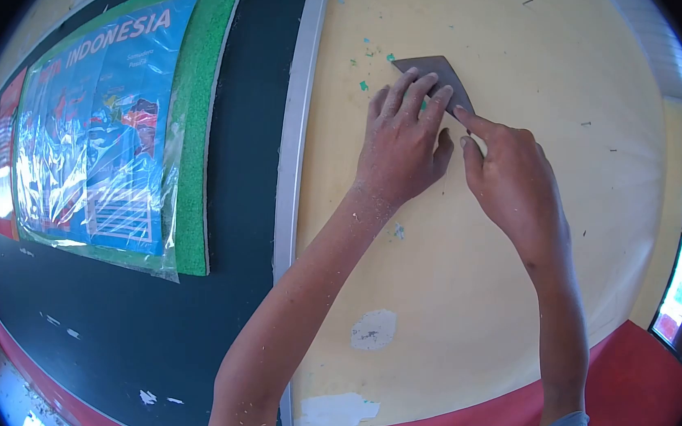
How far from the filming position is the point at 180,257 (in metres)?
0.253

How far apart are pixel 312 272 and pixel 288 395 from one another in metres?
0.295

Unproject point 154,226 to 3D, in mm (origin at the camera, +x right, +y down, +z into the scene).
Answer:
(-214, 11, 230)

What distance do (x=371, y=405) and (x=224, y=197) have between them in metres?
0.465

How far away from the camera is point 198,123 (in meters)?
0.223

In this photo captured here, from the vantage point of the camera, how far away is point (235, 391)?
162 millimetres

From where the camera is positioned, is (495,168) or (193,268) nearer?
(495,168)

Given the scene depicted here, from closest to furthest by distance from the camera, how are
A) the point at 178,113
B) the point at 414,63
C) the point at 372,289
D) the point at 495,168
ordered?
the point at 495,168, the point at 178,113, the point at 414,63, the point at 372,289

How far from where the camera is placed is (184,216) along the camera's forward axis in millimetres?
243

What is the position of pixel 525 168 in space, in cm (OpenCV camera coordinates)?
(12.7, -3.3, 13.8)

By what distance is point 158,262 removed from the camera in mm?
237

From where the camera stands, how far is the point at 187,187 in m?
0.237

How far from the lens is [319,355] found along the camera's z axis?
1.116 feet

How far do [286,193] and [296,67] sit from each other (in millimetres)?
139

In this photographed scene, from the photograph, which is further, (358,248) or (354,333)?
(354,333)

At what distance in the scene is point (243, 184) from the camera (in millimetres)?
258

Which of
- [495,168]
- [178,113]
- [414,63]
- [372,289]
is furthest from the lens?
[372,289]

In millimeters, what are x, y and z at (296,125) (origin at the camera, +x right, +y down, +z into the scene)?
(-46, -92, 249)

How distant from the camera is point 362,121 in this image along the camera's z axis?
26.4 cm

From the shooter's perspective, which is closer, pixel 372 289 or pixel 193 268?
pixel 193 268

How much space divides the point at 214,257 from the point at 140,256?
3.98 inches

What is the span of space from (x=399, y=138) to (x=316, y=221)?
133 millimetres

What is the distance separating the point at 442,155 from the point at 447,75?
101 millimetres
